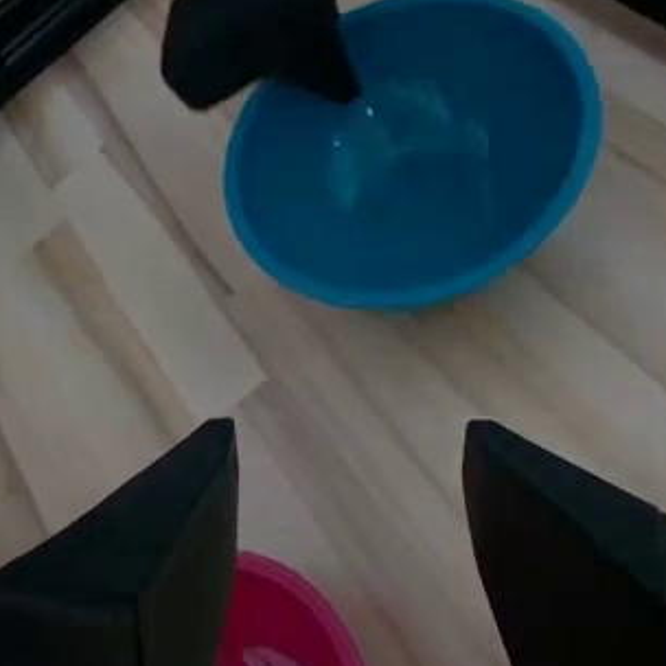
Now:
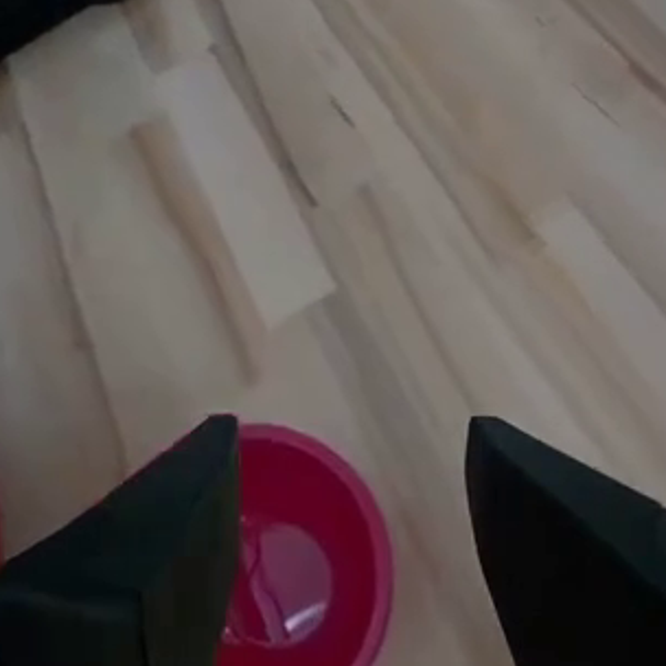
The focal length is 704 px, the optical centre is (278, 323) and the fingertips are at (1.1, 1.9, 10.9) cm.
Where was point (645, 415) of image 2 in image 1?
[618, 458]
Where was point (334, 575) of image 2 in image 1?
out of view
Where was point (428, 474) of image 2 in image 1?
[406, 570]
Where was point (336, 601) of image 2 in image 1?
out of view
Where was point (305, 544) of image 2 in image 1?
[283, 663]
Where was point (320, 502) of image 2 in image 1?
[288, 622]
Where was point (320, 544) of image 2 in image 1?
[300, 662]
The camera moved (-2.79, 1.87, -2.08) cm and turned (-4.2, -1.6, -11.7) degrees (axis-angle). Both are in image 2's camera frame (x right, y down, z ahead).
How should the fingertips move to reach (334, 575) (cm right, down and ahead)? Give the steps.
Same point in image 1: out of view, so can't triangulate
Depth by eye ≈ 29.8 cm
Right of the camera = (x - centre x) · depth / focal length = (334 - 278) · 29.8 / 704 = 2.4 cm
Down from the camera = (y - centre y) · depth / focal length = (575 - 323) · 29.8 / 704 = 10.7 cm
Offset = (right, down, depth) - fingertips = (2.4, 10.7, 29.8) - (1.1, 1.9, 10.9) = (1.3, 8.8, 18.9) cm
If I closed now, would that point be between the fingertips? no
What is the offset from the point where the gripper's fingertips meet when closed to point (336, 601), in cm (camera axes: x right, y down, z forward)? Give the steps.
Same point in image 1: out of view, so can't triangulate
Depth by eye ≈ 29.1 cm
Right of the camera = (x - centre x) · depth / focal length = (336 - 278) · 29.1 / 704 = 2.4 cm
Down from the camera = (y - centre y) · depth / focal length = (601 - 323) · 29.1 / 704 = 11.5 cm
Offset = (right, down, depth) - fingertips = (2.4, 11.5, 29.1) - (1.1, 1.9, 10.9) = (1.3, 9.6, 18.2) cm
If I closed now, would that point be between the fingertips? no
